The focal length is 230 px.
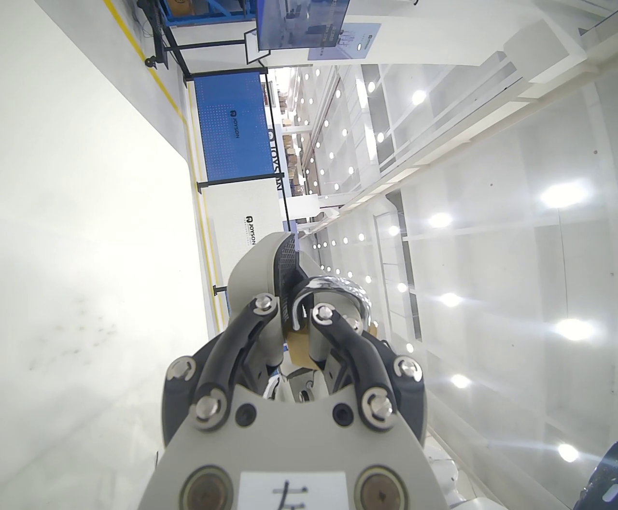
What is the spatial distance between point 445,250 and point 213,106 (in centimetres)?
487.4

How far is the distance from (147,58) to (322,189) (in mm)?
6554

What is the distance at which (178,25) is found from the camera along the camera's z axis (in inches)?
88.52

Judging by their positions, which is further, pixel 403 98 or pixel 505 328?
pixel 403 98

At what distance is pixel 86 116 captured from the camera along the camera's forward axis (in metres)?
0.273

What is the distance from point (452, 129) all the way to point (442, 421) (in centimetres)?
645.7

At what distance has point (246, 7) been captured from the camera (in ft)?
6.946

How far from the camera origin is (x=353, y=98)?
6065 millimetres

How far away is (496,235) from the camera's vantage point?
3.627 meters

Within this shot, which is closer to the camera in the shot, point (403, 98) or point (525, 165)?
point (525, 165)

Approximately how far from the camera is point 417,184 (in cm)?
504.9

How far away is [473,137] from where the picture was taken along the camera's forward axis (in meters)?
3.749

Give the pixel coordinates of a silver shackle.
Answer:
[333,289]

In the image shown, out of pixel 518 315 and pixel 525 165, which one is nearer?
pixel 525 165

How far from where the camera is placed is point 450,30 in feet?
8.104

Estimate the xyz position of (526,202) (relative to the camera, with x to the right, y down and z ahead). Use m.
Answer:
(3.270, -0.770, 3.140)

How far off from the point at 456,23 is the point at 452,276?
4034 millimetres

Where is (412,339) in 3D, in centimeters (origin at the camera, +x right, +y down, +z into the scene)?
(300.0, 223.8, 606.5)
